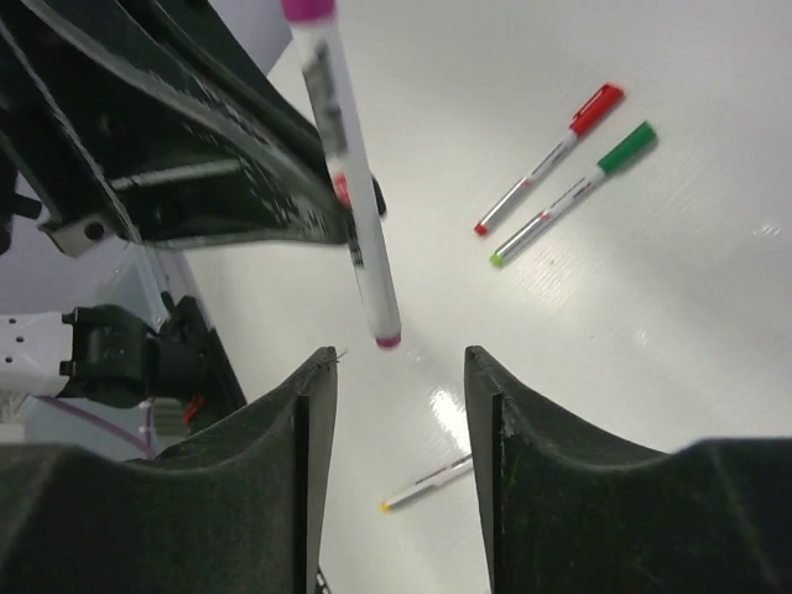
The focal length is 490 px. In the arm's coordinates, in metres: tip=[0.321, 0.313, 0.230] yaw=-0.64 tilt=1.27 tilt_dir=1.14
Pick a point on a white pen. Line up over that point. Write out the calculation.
White pen: at (348, 142)
Spot straight below the gripper: (586, 408)
Gap right in the image ≈ 0.018 m (as if seen from straight overhead; perspective puts the point's pixel left of the landing spot)
Gap up in the image ≈ 0.041 m
Image right, in the arm's axes = (cos(yaw), sin(yaw)) = (cos(-0.64), sin(-0.64)) = (0.802, -0.597)
Image up, in the arm's axes = (-sin(yaw), cos(yaw)) = (0.597, 0.802)
Move = gap right * image right + gap up * image up = 0.018 * (0.802, -0.597) + 0.041 * (0.597, 0.802) = (0.039, 0.022) m
New position = tip + move = (0.321, 0.313) + (0.039, 0.022) = (0.360, 0.335) m
Distance to move = sqrt(0.039^2 + 0.022^2) = 0.045 m
Lined up to begin with (within 0.02 m)? 0.045 >= 0.02, so no
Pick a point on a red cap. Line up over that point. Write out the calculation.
Red cap: at (609, 95)
Spot straight below the gripper: (586, 408)
Gap right in the image ≈ 0.047 m
Gap up in the image ≈ 0.212 m
Image right, in the arm's axes = (cos(yaw), sin(yaw)) = (cos(-0.64), sin(-0.64)) = (0.802, -0.597)
Image up, in the arm's axes = (-sin(yaw), cos(yaw)) = (0.597, 0.802)
Move = gap right * image right + gap up * image up = 0.047 * (0.802, -0.597) + 0.212 * (0.597, 0.802) = (0.164, 0.142) m
New position = tip + move = (0.321, 0.313) + (0.164, 0.142) = (0.485, 0.455) m
Distance to move = sqrt(0.164^2 + 0.142^2) = 0.217 m
Lined up to begin with (within 0.02 m)? 0.217 >= 0.02, so no
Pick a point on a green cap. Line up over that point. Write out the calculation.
Green cap: at (641, 136)
Spot straight below the gripper: (586, 408)
Gap right in the image ≈ 0.062 m
Gap up in the image ≈ 0.173 m
Image right, in the arm's axes = (cos(yaw), sin(yaw)) = (cos(-0.64), sin(-0.64)) = (0.802, -0.597)
Image up, in the arm's axes = (-sin(yaw), cos(yaw)) = (0.597, 0.802)
Move = gap right * image right + gap up * image up = 0.062 * (0.802, -0.597) + 0.173 * (0.597, 0.802) = (0.153, 0.102) m
New position = tip + move = (0.321, 0.313) + (0.153, 0.102) = (0.474, 0.415) m
Distance to move = sqrt(0.153^2 + 0.102^2) = 0.184 m
Lined up to begin with (within 0.02 m)? 0.184 >= 0.02, so no
